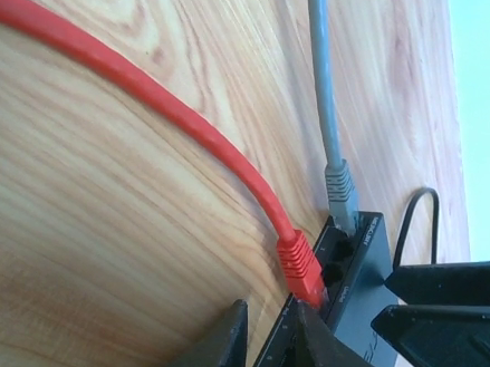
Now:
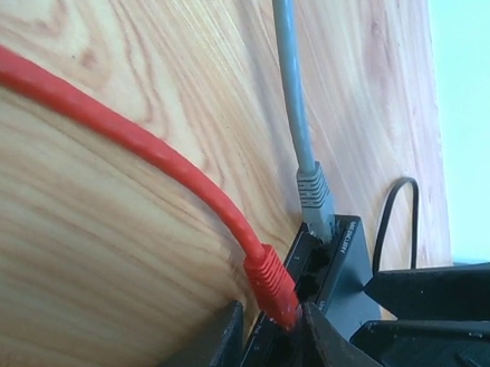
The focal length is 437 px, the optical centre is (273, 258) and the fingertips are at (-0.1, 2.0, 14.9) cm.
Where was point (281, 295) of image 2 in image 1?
[309, 277]
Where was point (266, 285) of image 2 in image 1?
[295, 266]
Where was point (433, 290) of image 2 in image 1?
[450, 284]
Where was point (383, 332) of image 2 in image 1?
[402, 316]
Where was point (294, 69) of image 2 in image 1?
[326, 73]
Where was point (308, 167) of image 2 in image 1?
[336, 164]
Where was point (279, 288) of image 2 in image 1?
[307, 270]
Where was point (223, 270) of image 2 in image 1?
[257, 251]
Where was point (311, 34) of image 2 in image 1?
[341, 46]
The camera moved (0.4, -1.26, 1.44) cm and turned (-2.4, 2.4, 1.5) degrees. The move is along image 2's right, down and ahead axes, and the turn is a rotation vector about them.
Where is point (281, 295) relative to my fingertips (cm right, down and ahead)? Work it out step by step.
Same point in image 1: (309, 277)
Lens distortion: small
With the camera's turn undone = (309, 277) rotated by (2.4, -2.4, -1.5) degrees = (291, 258)
Parallax in y = 258 − 295 = -37 px
Pixels from centre = 258 − 258 = 0 px
Depth = (focal length × move down − pixels from centre × move ahead) / parallax = (437 × (-1.26) − 0 × 1.44) / (-37) = (-550.62 − 0) / (-37) = -550.62 / (-37) = 14.9 cm
Right of the camera = (x − centre x) × depth / focal length = (281 − 273) × 14.9 / 437 = 0.3 cm
Down from the camera = (y − centre y) × depth / focal length = (295 − 258) × 14.9 / 437 = 1.3 cm
From the fingertips = (right, down, depth) − fingertips = (0.3, 1.3, 14.9) − (-0.1, 2.0, 14.9) = (0.4, -0.7, 0.0) cm
Between the fingers? maybe
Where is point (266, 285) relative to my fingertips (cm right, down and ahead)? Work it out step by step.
Same point in image 1: (295, 266)
Lens distortion: small
With the camera's turn undone = (295, 266) rotated by (2.4, -2.4, -1.5) degrees = (277, 247)
Parallax in y = 247 − 285 = -38 px
Pixels from centre = 247 − 258 = -11 px
Depth = (focal length × move down − pixels from centre × move ahead) / parallax = (437 × (-1.26) − (-11) × 1.44) / (-38) = (-550.62 − (-15.84)) / (-38) = -534.78 / (-38) = 14.1 cm
Right of the camera = (x − centre x) × depth / focal length = (266 − 273) × 14.1 / 437 = -0.2 cm
Down from the camera = (y − centre y) × depth / focal length = (285 − 258) × 14.1 / 437 = 0.9 cm
From the fingertips = (right, down, depth) − fingertips = (-0.2, 0.9, 14.1) − (-0.1, 2.0, 14.9) = (-0.1, -1.1, -0.8) cm
Between the fingers? maybe
